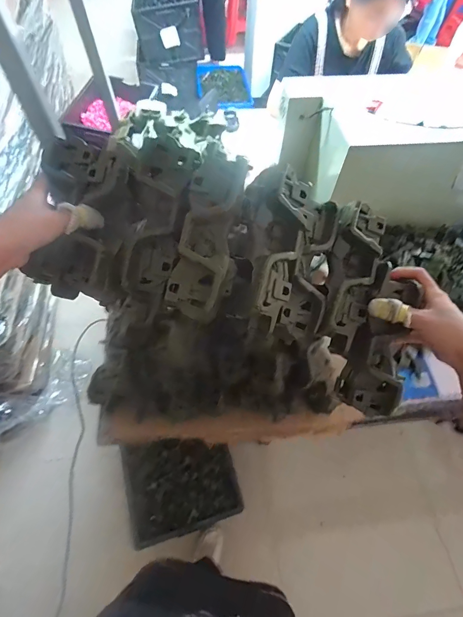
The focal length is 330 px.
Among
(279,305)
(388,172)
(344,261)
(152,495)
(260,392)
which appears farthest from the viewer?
(152,495)

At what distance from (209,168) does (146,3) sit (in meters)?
2.54

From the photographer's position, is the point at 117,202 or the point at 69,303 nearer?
the point at 117,202

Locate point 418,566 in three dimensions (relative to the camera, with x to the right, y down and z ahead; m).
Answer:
(0.553, 0.764, 0.962)

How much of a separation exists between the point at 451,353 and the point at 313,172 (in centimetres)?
75.1

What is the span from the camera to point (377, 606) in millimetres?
882

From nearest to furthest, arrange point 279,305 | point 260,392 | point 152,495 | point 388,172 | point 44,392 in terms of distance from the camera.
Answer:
point 279,305, point 260,392, point 388,172, point 152,495, point 44,392

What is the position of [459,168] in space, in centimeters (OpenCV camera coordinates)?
(53.9, -33.2, 76.9)

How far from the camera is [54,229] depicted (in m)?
0.33

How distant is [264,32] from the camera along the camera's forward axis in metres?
2.18

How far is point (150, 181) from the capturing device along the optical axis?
0.34 meters

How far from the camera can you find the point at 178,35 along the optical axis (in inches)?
85.81

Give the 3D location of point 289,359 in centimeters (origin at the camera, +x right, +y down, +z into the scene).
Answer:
(10.3, 9.2, 58.4)

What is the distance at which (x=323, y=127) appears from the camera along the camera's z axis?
793 mm

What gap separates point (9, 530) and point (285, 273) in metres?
1.43

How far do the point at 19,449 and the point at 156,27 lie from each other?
2.52m

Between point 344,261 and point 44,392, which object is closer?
point 344,261

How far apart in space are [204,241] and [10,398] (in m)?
1.21

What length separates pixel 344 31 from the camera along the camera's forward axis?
1.08 meters

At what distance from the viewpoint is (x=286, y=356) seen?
57.9cm

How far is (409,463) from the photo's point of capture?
1.13 metres

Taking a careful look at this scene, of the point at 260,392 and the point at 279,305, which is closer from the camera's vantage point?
the point at 279,305

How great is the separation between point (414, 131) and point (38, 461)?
5.241ft
